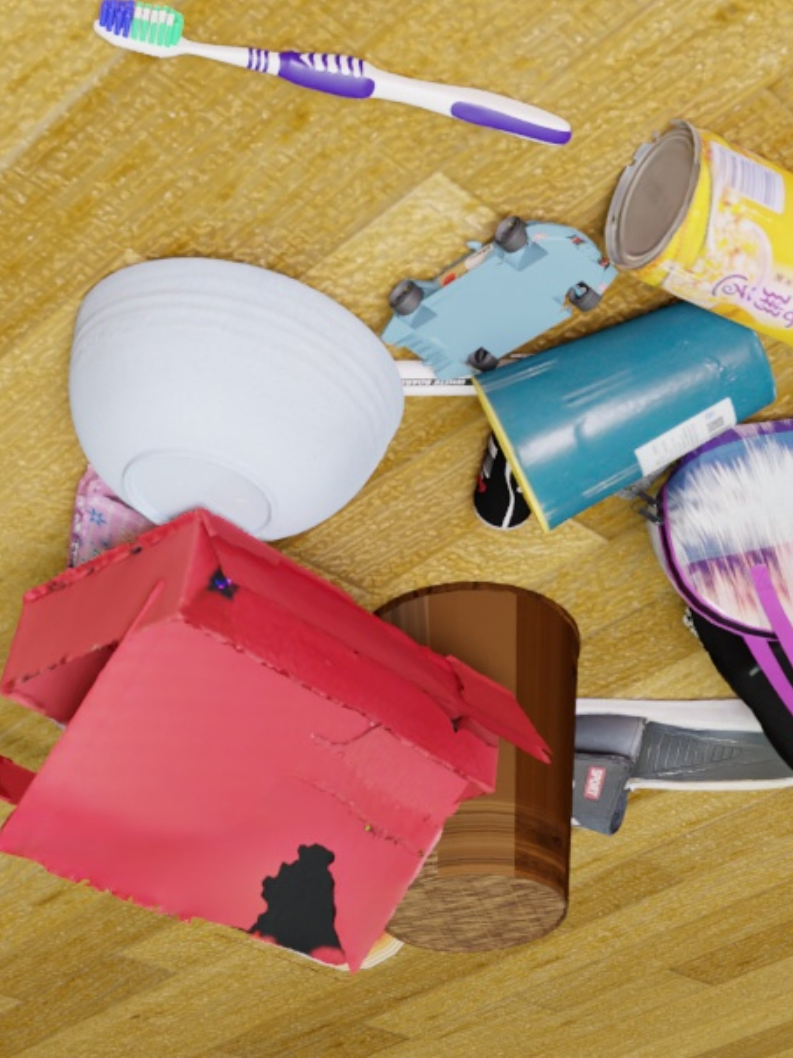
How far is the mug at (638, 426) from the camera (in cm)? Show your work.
Edge pixels: (506, 464), (754, 332)
Actual span ≈ 12.6 cm
Span in the image = √((754 − 506)² + (464 − 332)²) = 281 px
Focal length ≈ 1610 px
Depth = focal length × actual span / span in the image = 1610 × 12.6 / 281 = 72.2 cm
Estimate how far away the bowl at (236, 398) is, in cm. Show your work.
Edge pixels: (67, 398), (404, 398)
Actual span ≈ 14.9 cm
Span in the image = 404 − 67 = 337 px
Depth = focal length × actual span / span in the image = 1610 × 14.9 / 337 = 71.2 cm
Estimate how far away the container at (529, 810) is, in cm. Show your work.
Edge pixels: (478, 581), (492, 950)
Actual span ≈ 20.6 cm
Span in the image = √((492 − 478)² + (950 − 581)²) = 369 px
Depth = focal length × actual span / span in the image = 1610 × 20.6 / 369 = 89.9 cm
